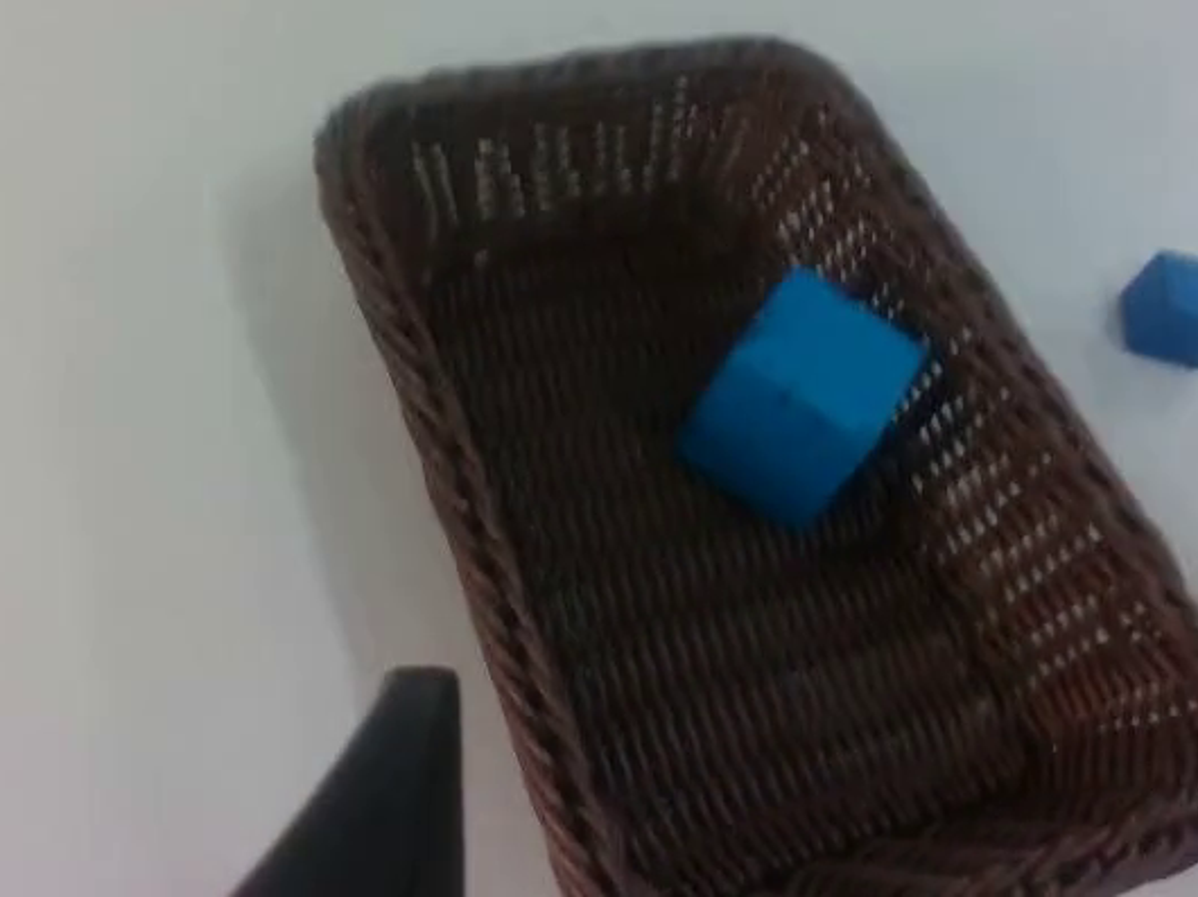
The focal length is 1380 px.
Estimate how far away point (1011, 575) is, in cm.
42.3
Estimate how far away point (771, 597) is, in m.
0.428
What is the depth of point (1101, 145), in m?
0.608
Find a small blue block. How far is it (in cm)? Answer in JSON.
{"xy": [1172, 306], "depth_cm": 51.2}
